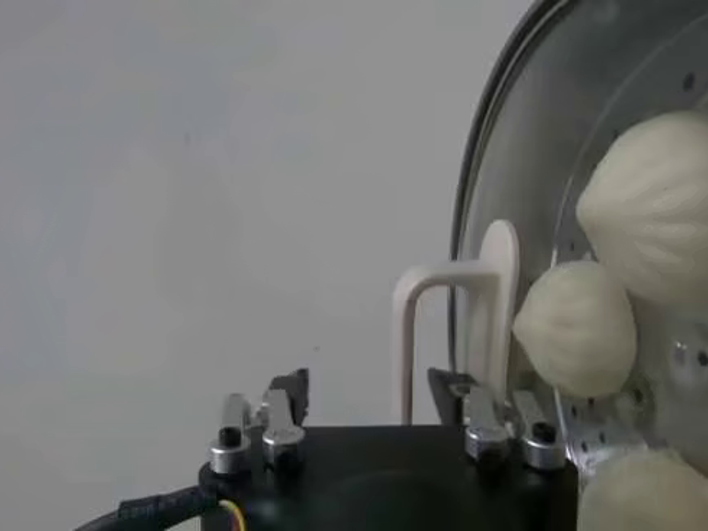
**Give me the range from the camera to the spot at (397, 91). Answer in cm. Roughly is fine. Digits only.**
49

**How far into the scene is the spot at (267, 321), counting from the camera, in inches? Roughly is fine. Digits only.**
20

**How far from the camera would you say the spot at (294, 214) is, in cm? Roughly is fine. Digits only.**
50

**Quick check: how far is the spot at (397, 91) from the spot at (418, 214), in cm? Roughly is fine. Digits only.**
13

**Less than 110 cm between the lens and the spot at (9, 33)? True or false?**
True.

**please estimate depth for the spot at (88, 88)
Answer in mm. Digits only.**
479

